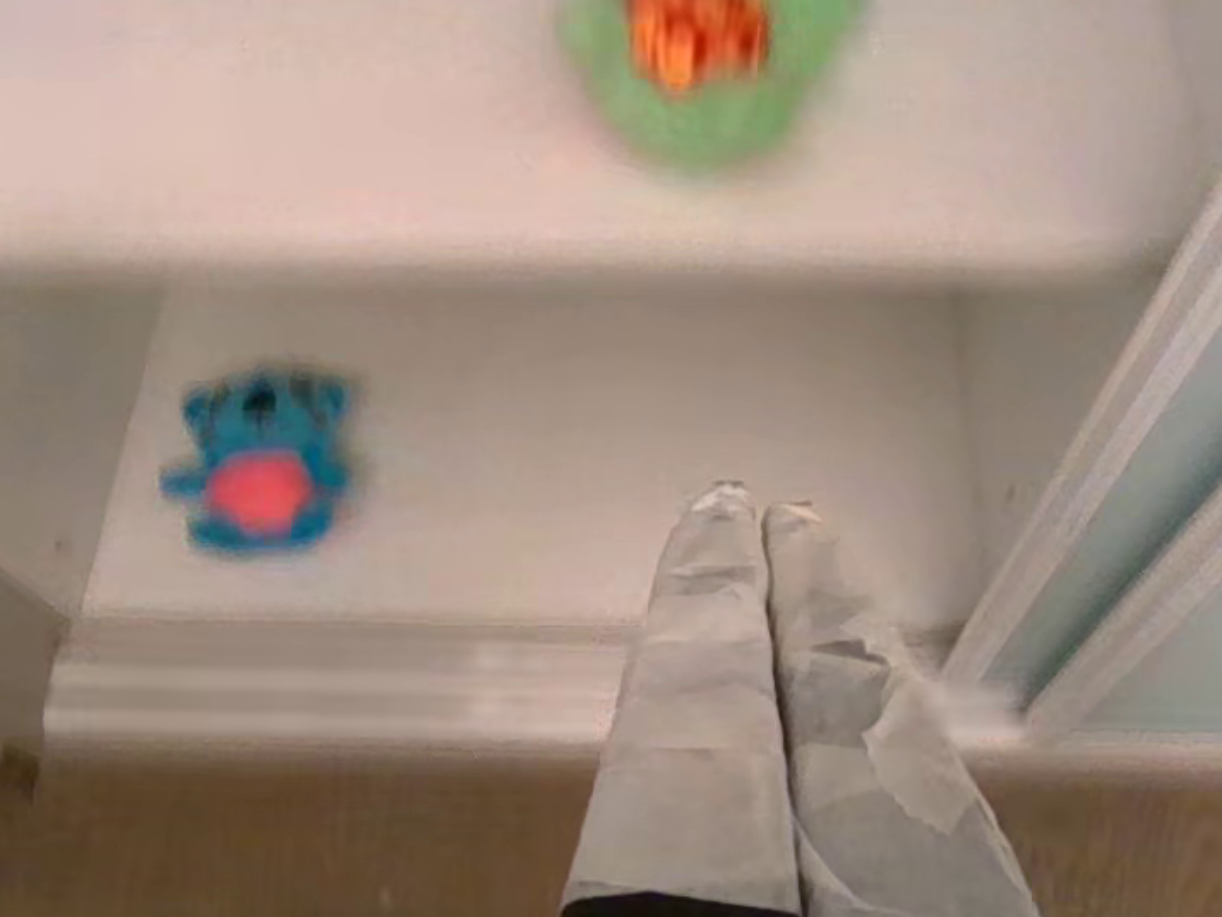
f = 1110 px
Width across the blue plush located at (263, 412), please.
[1] 0.227 m [2] 0.124 m
Answer: 2
Tell me the distance from the camera to the blue plush located at (263, 412).
[1] 0.288 m [2] 0.948 m [3] 0.522 m [4] 0.159 m
Answer: 2
